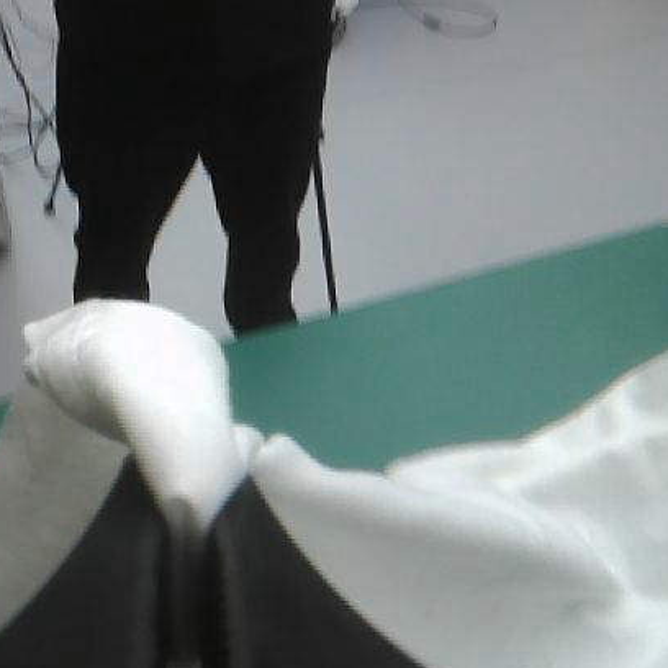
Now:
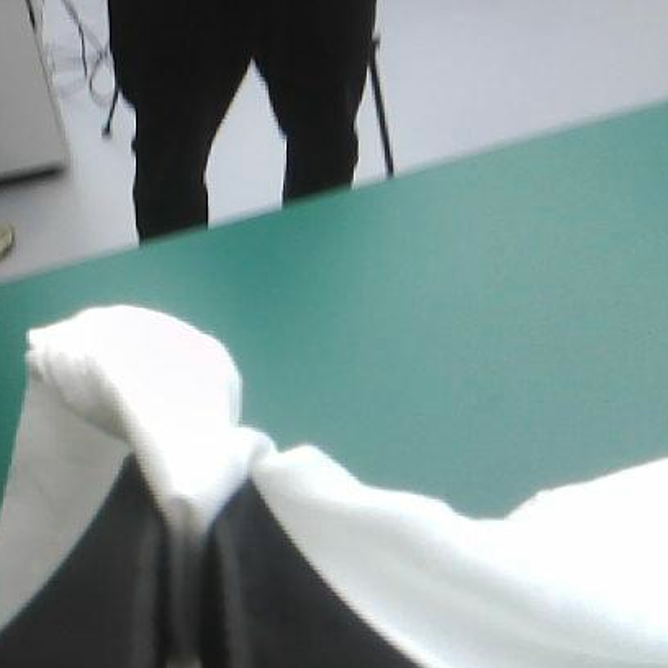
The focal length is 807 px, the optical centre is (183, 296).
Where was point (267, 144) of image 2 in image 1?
[210, 237]
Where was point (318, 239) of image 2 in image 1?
[268, 383]
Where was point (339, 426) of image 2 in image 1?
hidden
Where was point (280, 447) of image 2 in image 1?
hidden
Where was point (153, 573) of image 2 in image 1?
on the gripper
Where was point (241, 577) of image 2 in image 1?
on the gripper
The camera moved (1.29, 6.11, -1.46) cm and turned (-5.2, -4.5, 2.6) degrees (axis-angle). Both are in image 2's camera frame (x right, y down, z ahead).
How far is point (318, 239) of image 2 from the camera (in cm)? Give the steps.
In image 1: (268, 383)
Lens distortion: small
Corrected for the turn = (268, 383) rotated by (5.2, 4.5, -2.6) degrees = (334, 305)
Disparity in y = 305 − 239 = 66 px
Pixels from centre = 305 − 296 = 9 px
Depth = (focal length × move down − pixels from centre × move ahead) ÷ disparity = (807 × 6.11 − 9 × (-1.46)) ÷ 66 = (4930.77 − (-13.14)) ÷ 66 = 4943.91 ÷ 66 = 74.9 cm
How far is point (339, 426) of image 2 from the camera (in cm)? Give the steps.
In image 1: hidden, so can't triangulate
Depth by eye ≈ 60.1 cm
